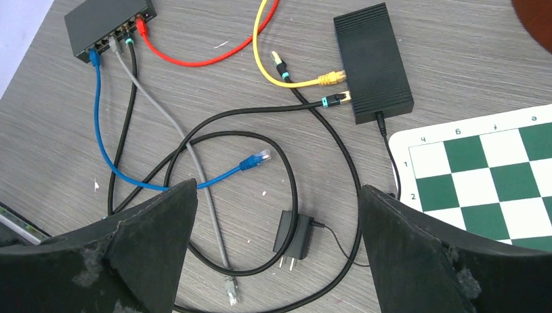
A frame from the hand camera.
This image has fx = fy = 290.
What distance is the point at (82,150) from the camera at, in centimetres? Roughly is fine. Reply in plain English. The point at (82,150) sits 48 cm from the camera.
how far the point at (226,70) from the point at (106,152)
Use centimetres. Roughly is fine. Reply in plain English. The distance of the point at (226,70) from the point at (106,152) is about 23 cm.
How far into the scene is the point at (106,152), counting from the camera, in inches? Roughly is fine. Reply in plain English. The point at (106,152) is at a depth of 18 in.
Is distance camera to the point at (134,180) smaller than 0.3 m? no
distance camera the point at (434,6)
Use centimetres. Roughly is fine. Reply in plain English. The point at (434,6) is at a depth of 37 cm.
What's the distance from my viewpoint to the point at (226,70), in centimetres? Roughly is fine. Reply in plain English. In camera coordinates, the point at (226,70) has a depth of 44 cm.
